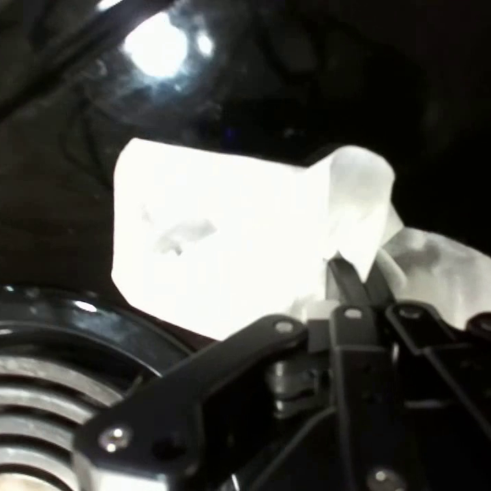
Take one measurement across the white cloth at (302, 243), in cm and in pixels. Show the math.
Physical span: about 12.2 cm
Opposite edges: (114, 237), (474, 249)
Span in pixels = sqrt((474 - 114)^2 + (249 - 237)^2) = 360 px
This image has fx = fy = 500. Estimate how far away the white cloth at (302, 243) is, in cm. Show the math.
Distance from the camera = focal length * physical span / span in pixels = 500 * 12.2 / 360 = 16.9 cm
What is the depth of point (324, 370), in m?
0.122
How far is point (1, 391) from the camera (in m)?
0.175
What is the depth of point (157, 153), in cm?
16.5
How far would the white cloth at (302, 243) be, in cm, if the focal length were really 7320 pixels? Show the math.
Distance from the camera = focal length * physical span / span in pixels = 7320 * 12.2 / 360 = 248.1 cm
